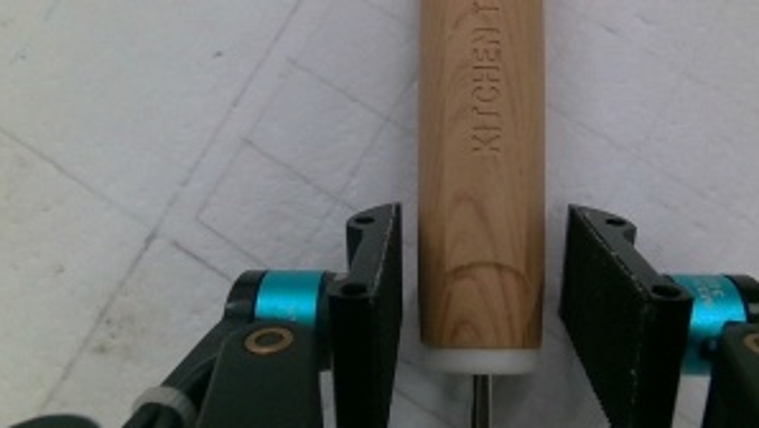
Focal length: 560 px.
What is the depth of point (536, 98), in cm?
9.3
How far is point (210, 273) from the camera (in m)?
0.118
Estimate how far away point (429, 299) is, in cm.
8.7
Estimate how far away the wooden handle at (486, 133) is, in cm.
9.2
